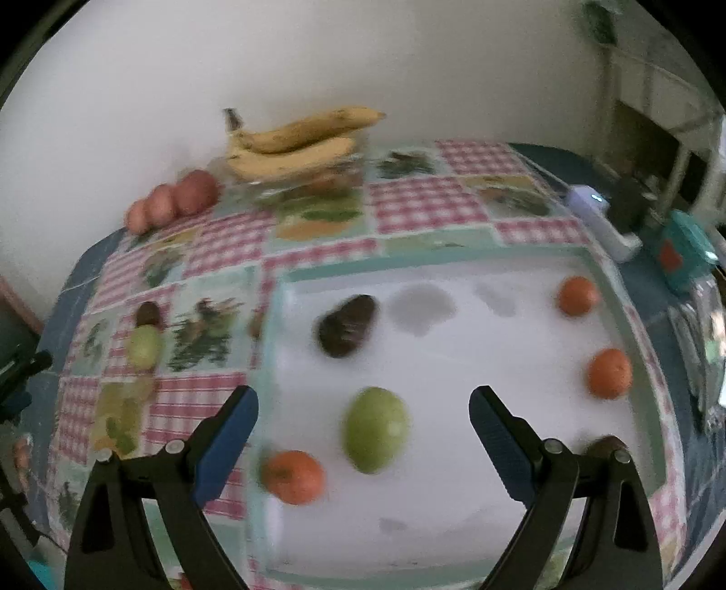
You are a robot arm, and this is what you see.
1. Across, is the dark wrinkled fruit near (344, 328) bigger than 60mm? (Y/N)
N
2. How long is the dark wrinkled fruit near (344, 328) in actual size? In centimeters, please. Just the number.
5.2
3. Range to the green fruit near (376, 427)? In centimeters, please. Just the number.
14.6
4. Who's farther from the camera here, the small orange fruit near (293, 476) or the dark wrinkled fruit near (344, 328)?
dark wrinkled fruit
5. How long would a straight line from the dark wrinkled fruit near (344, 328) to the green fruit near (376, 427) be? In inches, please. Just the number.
2.8
